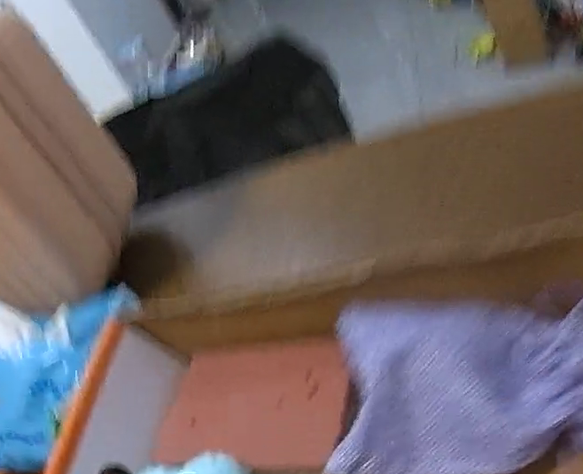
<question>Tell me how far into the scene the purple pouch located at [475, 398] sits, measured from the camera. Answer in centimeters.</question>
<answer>24.8</answer>
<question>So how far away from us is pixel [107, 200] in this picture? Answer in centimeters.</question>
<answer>49.0</answer>
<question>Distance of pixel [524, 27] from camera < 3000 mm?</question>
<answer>Yes.</answer>
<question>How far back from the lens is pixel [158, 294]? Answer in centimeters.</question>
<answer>46.7</answer>
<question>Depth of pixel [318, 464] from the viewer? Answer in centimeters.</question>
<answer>26.5</answer>
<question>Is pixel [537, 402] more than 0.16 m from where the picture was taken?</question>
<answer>Yes.</answer>
